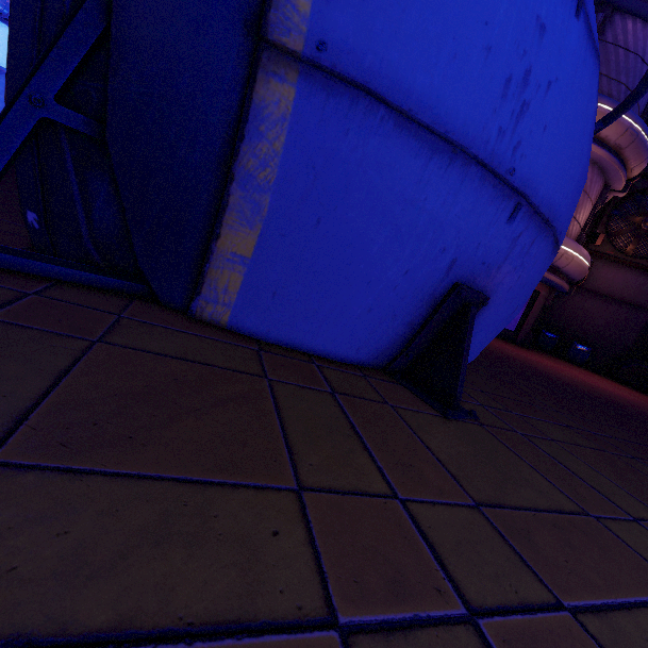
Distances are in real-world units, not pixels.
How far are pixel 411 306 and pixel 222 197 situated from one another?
156 cm

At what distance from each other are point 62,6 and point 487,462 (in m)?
3.65

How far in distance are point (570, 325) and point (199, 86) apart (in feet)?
75.7

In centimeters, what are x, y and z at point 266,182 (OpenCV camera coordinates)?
(-34, -85, 205)

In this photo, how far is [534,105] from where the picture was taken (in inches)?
92.3

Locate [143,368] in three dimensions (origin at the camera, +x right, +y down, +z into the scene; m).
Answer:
(-0.85, 0.21, 1.62)

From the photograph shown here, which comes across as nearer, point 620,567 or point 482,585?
point 482,585

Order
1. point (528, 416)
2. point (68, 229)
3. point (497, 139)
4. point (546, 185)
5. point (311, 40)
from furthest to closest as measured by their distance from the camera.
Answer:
point (528, 416) > point (546, 185) > point (68, 229) > point (497, 139) > point (311, 40)

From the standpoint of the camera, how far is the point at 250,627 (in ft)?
2.48

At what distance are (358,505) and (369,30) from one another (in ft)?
7.78

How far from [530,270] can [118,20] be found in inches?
139

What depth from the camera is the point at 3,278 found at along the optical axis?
6.59 feet

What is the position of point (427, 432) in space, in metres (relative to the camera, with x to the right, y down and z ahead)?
(0.65, 0.68, 2.13)

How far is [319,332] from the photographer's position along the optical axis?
2.62 m

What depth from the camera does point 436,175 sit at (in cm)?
219

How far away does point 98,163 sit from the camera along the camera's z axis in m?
2.30

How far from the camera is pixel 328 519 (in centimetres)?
114

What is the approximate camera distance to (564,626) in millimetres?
1069

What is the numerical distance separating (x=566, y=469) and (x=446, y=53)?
9.40ft

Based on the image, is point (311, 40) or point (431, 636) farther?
point (311, 40)

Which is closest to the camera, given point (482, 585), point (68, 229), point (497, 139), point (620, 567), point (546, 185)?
point (482, 585)

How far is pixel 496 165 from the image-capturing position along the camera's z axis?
2324 millimetres

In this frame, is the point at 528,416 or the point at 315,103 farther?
the point at 528,416
